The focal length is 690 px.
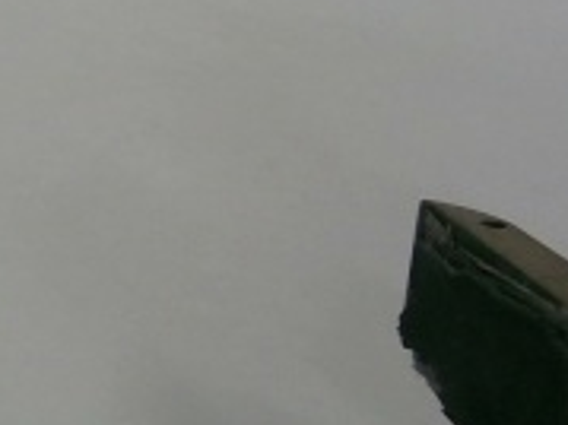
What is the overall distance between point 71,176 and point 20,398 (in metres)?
0.07

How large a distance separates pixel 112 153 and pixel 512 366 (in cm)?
14.6

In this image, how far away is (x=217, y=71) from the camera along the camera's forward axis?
0.22 m

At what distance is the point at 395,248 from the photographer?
19.1 centimetres

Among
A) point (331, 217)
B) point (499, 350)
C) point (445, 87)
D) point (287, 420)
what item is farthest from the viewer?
point (445, 87)

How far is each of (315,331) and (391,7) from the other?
0.11m

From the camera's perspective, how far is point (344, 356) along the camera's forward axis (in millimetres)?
177

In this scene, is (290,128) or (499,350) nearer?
(499,350)

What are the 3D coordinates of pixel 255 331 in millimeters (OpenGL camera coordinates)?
(-8, -30, -179)

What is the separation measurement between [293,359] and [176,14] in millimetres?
122

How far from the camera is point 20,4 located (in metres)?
0.23

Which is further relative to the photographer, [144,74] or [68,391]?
[144,74]

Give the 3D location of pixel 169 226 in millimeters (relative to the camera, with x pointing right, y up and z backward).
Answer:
(-32, -4, -193)

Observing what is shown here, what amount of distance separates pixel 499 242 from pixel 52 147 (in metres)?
0.15

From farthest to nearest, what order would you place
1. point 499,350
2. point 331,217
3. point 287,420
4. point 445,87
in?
1. point 445,87
2. point 331,217
3. point 287,420
4. point 499,350

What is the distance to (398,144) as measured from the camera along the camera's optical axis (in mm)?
205

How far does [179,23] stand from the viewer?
8.96 inches

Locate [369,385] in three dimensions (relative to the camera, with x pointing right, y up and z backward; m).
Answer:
(0.019, -0.042, -0.174)

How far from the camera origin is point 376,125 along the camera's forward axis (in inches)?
8.20

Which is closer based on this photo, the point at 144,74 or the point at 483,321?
the point at 483,321

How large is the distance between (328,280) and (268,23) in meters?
0.09

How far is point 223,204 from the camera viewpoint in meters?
0.20

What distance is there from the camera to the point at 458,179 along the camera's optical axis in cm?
20.1
